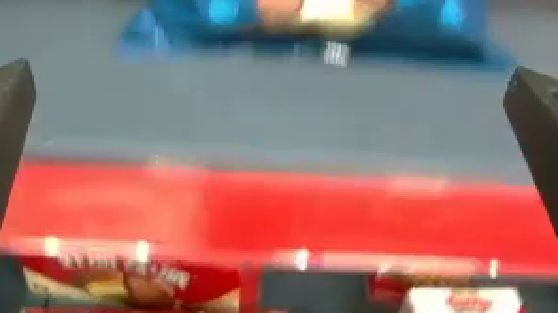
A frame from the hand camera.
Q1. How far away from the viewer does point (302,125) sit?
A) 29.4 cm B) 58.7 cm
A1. A)

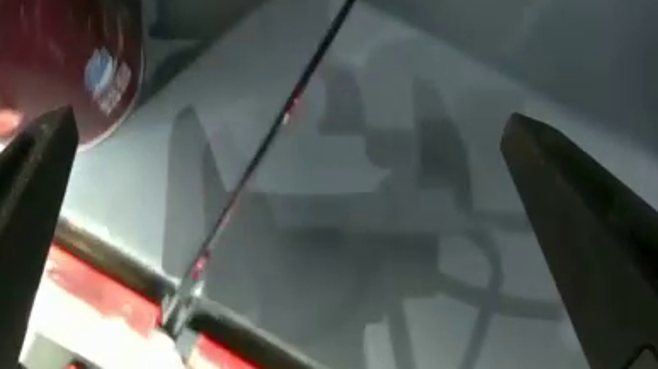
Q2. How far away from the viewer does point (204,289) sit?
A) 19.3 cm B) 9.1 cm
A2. A)

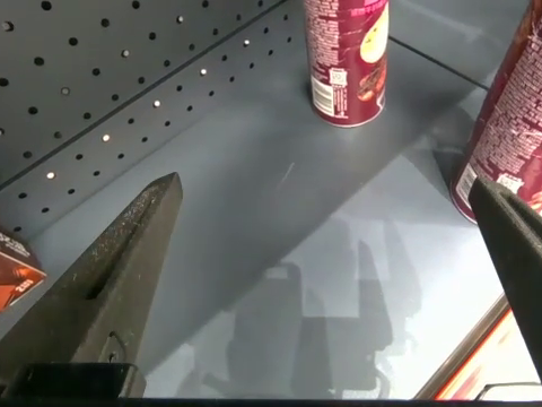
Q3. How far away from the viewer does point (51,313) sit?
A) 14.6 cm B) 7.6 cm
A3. B)

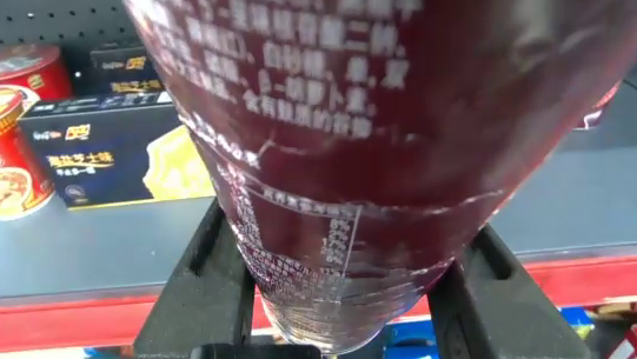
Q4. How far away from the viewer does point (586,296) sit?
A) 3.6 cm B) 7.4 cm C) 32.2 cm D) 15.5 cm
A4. C)

